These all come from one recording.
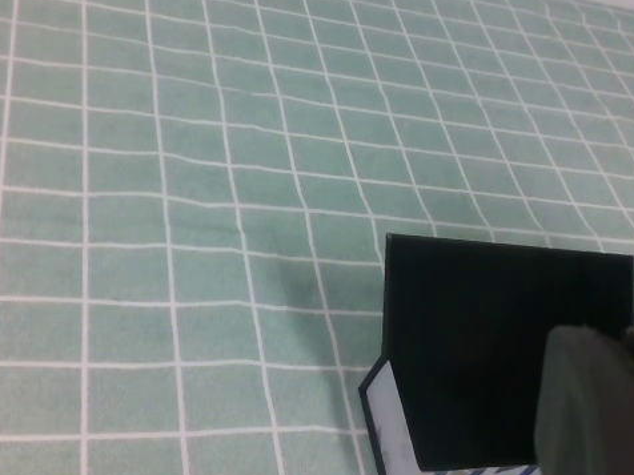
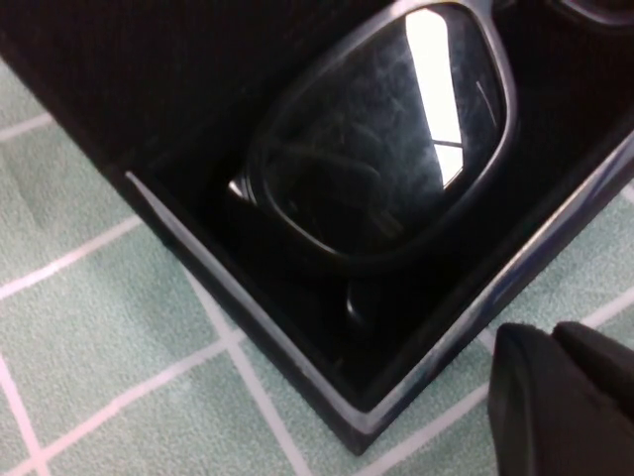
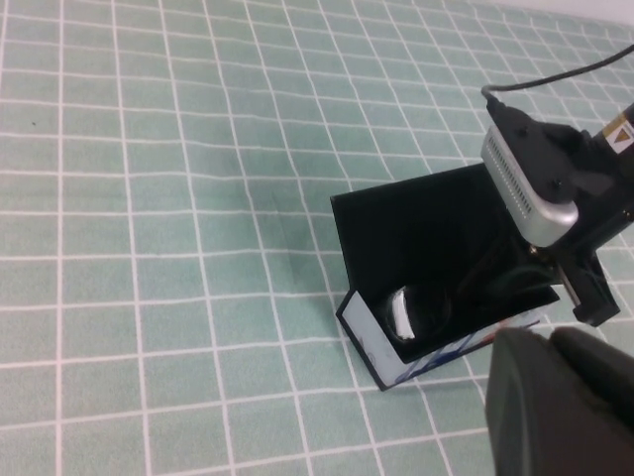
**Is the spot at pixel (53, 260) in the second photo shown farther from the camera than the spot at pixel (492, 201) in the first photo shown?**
No

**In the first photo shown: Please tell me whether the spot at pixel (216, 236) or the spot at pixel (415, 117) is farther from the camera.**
spot at pixel (415, 117)

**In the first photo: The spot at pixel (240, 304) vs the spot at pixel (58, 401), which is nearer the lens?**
spot at pixel (58, 401)

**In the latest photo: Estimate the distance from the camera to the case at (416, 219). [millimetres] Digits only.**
422

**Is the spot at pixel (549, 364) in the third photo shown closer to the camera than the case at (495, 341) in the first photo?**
Yes

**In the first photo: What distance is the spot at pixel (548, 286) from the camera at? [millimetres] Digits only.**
440

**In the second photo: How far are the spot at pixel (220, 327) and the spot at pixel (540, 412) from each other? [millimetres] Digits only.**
88

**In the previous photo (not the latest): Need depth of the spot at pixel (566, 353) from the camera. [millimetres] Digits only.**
100

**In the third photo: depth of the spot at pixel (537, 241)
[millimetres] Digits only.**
366

